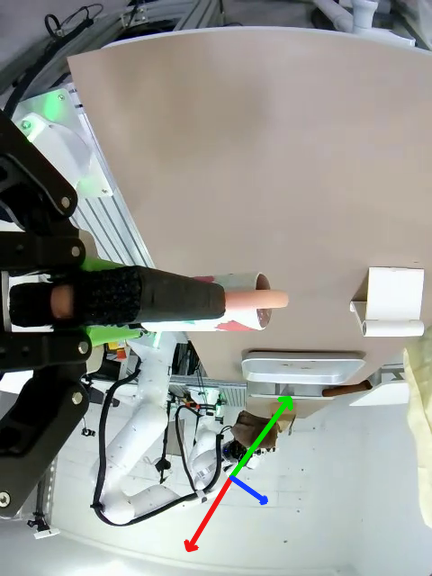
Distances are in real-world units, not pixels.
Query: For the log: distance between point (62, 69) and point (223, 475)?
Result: Approx. 1278 mm.
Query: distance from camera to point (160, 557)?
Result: Approx. 3207 mm.
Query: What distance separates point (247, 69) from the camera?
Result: Approx. 231 mm.
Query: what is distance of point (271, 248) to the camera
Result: Approx. 463 mm.
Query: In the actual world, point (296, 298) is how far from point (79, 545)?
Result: Approx. 4769 mm.
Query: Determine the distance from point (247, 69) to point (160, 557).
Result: Approx. 4696 mm.
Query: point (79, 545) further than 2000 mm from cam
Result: Yep.
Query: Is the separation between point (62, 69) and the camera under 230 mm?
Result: Nope.
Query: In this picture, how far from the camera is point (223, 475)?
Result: Approx. 1078 mm.
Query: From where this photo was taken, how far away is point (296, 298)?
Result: Approx. 591 mm.
